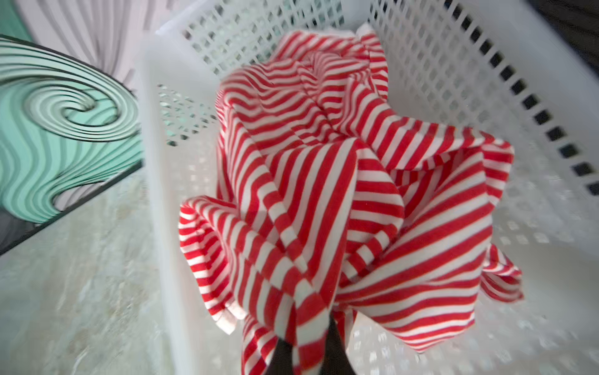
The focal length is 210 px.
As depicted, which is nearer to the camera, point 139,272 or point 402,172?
point 402,172

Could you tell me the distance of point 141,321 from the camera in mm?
257

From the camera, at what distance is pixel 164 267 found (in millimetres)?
140

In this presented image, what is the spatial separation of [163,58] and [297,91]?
0.14m

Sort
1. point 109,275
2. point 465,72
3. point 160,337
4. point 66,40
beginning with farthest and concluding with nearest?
point 109,275 > point 160,337 > point 66,40 > point 465,72

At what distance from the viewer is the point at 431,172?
120 mm

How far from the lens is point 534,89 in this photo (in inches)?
4.65

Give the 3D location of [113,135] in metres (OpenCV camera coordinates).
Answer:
(-0.269, -0.067, 0.299)

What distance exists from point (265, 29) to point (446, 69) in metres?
0.17

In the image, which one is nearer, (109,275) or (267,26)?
(267,26)

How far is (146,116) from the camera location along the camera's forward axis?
0.17 metres

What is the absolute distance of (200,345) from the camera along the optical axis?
135 millimetres

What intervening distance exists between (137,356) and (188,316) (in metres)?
0.20

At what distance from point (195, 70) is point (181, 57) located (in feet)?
0.05

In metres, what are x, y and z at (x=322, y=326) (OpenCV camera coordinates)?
(0.006, 0.043, 0.069)

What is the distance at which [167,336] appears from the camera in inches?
9.74

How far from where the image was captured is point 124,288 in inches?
10.75
